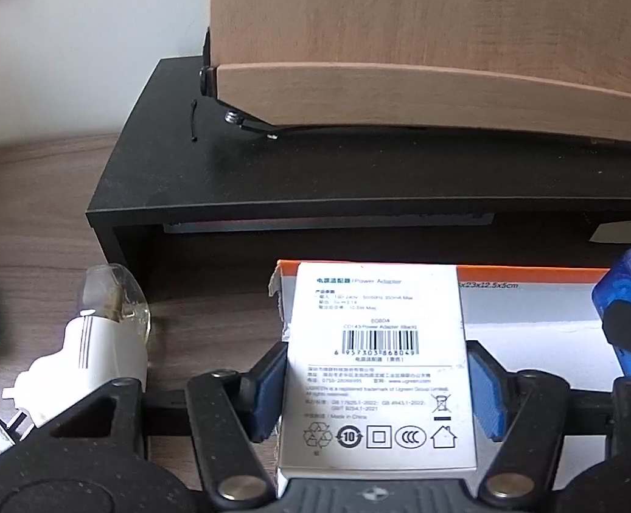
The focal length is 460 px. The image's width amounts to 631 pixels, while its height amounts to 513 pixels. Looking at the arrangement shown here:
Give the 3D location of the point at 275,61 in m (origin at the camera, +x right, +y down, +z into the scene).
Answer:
(-0.025, -0.110, 0.242)

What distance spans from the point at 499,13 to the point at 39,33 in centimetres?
38.9

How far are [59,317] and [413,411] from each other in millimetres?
235

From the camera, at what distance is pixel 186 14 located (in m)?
0.340

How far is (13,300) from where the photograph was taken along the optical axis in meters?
0.265

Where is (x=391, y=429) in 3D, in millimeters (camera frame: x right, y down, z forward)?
(21, 50, 124)

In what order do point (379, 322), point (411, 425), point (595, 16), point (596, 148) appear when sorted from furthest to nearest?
1. point (596, 148)
2. point (595, 16)
3. point (379, 322)
4. point (411, 425)

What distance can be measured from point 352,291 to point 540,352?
0.513 feet

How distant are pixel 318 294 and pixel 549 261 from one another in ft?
0.720

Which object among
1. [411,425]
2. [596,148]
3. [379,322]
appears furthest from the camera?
[596,148]

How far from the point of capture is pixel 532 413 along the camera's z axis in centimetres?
7.8

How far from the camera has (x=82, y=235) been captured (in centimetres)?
30.8

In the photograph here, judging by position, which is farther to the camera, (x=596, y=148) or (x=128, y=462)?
(x=596, y=148)

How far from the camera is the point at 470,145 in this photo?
0.258 meters

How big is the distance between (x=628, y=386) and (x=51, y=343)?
0.288 m

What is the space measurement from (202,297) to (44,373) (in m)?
0.113

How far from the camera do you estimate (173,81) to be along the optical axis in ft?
1.013

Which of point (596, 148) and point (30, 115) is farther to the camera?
point (30, 115)

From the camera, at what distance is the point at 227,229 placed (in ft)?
1.012

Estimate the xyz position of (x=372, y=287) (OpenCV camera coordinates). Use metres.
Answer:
(0.019, 0.010, 0.153)

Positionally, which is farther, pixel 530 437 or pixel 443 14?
pixel 443 14

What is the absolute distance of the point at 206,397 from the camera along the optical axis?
9.3 cm

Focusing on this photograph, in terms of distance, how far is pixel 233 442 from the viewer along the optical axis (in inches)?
3.00
